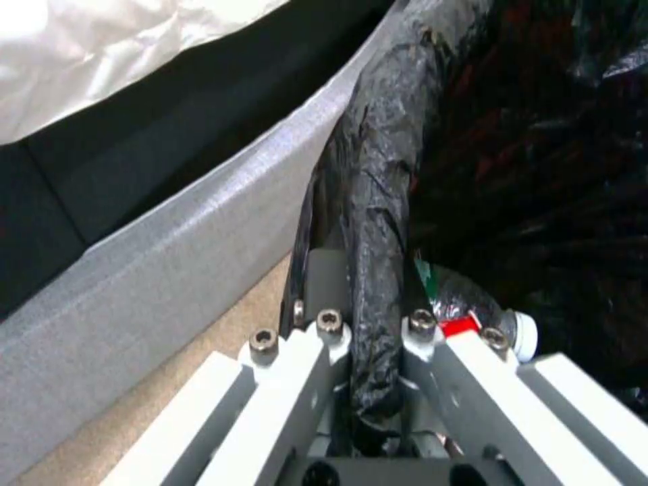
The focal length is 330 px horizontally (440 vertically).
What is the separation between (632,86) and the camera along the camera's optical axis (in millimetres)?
176

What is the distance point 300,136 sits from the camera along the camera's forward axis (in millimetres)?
515

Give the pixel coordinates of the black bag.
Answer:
(378, 202)

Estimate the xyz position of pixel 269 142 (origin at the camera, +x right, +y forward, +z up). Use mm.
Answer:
(-79, 489, 111)

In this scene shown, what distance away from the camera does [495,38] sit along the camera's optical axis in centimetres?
16.5

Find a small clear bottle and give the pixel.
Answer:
[472,314]

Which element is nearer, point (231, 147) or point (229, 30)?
point (229, 30)

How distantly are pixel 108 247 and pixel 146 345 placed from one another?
0.430 ft

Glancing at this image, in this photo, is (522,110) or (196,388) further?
(522,110)

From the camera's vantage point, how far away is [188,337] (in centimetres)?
51.0

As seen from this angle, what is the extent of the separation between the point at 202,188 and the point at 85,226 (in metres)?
0.133

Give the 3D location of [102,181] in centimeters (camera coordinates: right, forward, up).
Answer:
(-23.1, 34.3, 4.8)

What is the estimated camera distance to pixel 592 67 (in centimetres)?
18.1

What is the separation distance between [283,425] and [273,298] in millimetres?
507

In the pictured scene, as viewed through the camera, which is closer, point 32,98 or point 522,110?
point 522,110

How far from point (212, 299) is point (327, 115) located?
0.947 feet

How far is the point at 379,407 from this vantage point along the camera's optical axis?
0.090 m

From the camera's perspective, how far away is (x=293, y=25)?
1.493ft

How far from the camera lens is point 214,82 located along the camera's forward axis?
39.2cm
